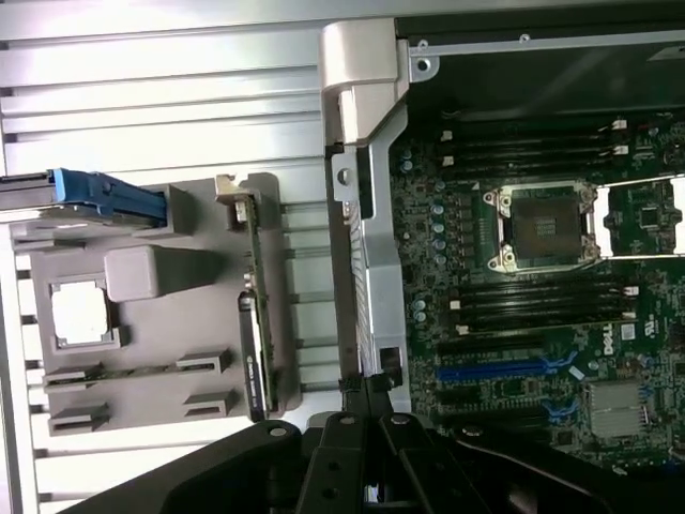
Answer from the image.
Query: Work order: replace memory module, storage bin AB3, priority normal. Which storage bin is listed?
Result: The listed storage bin is AB3.
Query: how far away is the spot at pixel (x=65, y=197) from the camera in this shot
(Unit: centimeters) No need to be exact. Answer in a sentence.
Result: Measured from the camera, the spot at pixel (x=65, y=197) is 20 centimeters away.
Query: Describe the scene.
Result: A green Dell circuit board sits in an open metal case on the right, with an empty-looking processor socket and dark memory slots. On the left, a grey tray holding several computer parts rests on a ribbed silver surface. A black gripper reaches in from the bottom edge.
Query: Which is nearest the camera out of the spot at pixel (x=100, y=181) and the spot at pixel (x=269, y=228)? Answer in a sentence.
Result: Depth-wise, of the spot at pixel (x=100, y=181) and the spot at pixel (x=269, y=228), the nearer is the spot at pixel (x=100, y=181).
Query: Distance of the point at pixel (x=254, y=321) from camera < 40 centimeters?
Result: yes
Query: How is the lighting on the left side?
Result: It is bright, with parts of the ribbed metal surface washed out to white.
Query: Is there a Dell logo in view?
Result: Yes, on the green board.
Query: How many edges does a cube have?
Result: A cube has 12 edges.
